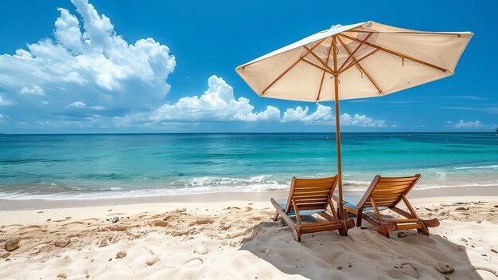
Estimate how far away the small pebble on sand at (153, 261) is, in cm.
321.2
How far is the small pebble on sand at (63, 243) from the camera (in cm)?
387.0
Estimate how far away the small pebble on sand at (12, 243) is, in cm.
378.1
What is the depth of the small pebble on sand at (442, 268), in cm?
279.1
